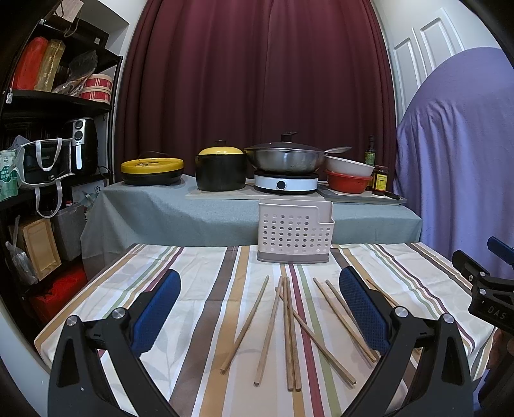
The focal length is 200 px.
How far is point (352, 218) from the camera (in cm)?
61.1
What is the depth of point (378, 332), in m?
0.061
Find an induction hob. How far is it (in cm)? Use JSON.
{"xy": [284, 174], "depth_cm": 67.6}
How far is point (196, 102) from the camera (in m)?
0.989
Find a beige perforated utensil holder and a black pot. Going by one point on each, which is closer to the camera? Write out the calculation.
Beige perforated utensil holder: pixel (294, 233), depth ≈ 45.4 cm
Black pot: pixel (221, 169), depth ≈ 71.5 cm
Depths: 45.4 < 71.5
Closer to the camera: beige perforated utensil holder
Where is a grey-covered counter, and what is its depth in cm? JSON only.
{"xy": [167, 205], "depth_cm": 62.3}
